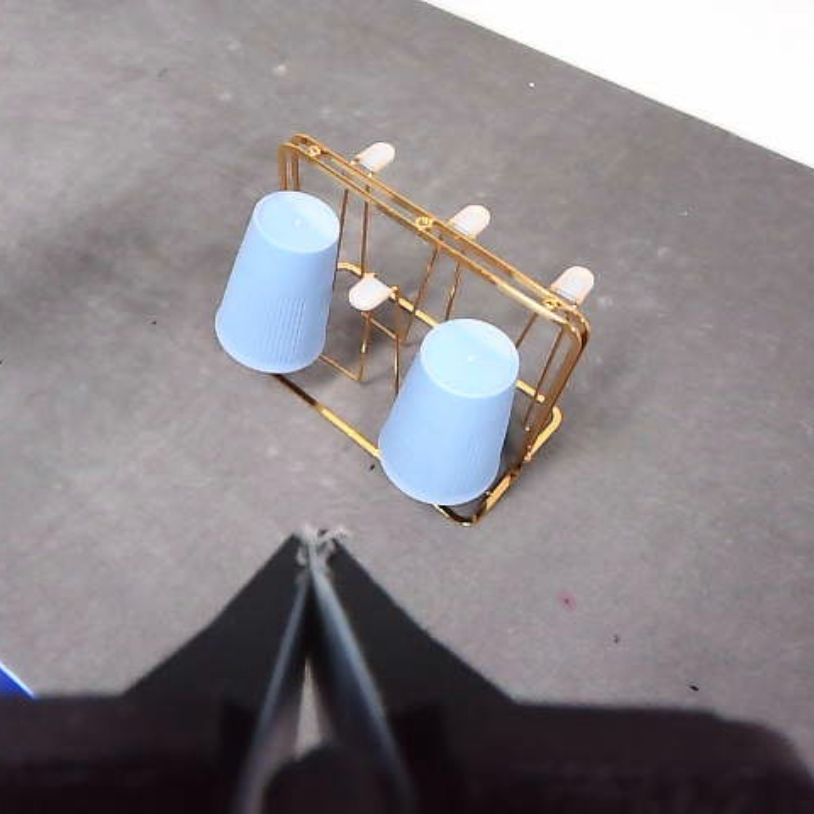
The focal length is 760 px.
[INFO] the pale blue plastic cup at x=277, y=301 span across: 6.5 cm
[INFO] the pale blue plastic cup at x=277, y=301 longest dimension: 11.8 cm
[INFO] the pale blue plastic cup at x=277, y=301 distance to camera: 47.3 cm
